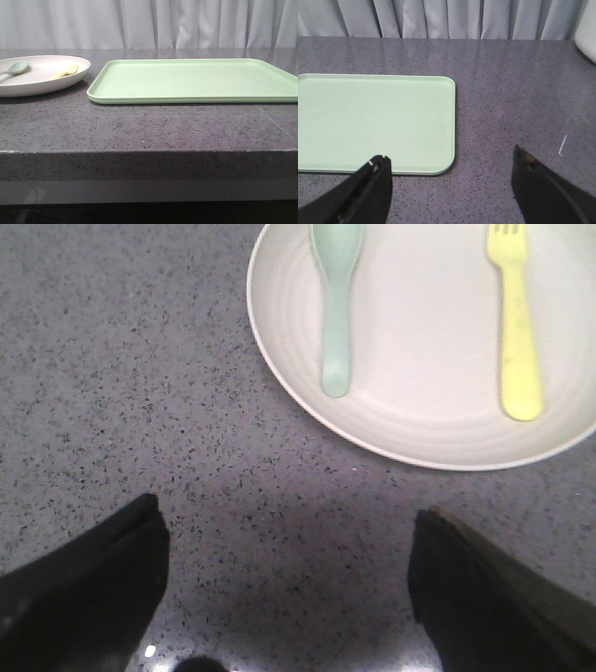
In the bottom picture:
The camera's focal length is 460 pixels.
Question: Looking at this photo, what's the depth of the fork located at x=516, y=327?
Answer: 274 mm.

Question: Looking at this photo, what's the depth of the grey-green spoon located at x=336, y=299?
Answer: 287 mm.

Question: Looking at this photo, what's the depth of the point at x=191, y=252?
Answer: 319 mm.

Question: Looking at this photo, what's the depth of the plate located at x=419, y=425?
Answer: 263 mm.

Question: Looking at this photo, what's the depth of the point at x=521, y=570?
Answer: 81 mm.

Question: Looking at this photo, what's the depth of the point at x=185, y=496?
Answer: 250 mm.

